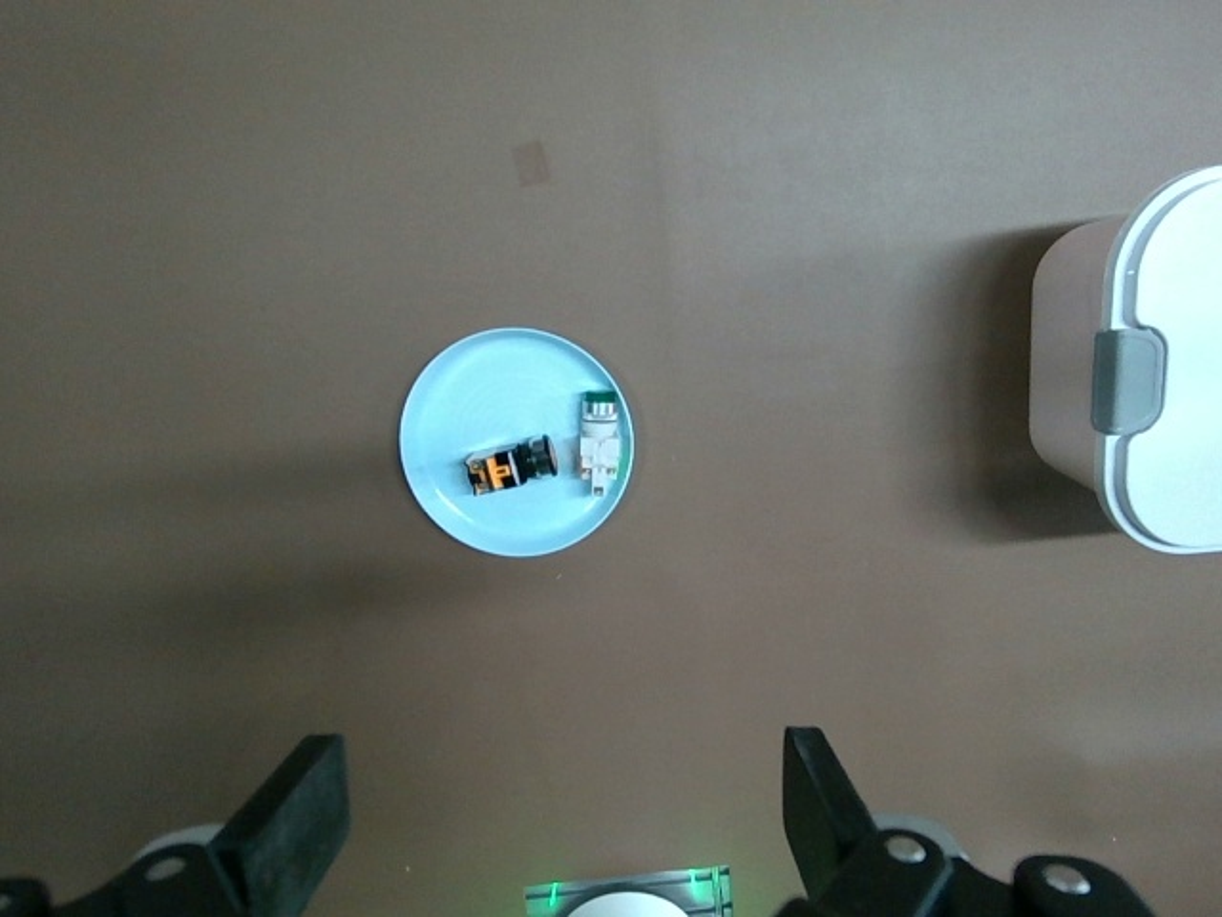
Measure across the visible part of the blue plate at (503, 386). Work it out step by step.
Actual span ≈ 18.3 cm
Opposite edges: (516, 329), (516, 554)
Span in pixels = 554 - 329 = 225 px
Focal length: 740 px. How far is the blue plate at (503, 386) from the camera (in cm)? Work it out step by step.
Distance = focal length * actual span / span in pixels = 740 * 18.3 / 225 = 60.2 cm
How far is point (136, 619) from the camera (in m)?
0.634
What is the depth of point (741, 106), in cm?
54.8
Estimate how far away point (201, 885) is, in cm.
9.9
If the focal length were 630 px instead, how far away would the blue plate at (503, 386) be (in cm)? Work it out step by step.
Distance = focal length * actual span / span in pixels = 630 * 18.3 / 225 = 51.2 cm
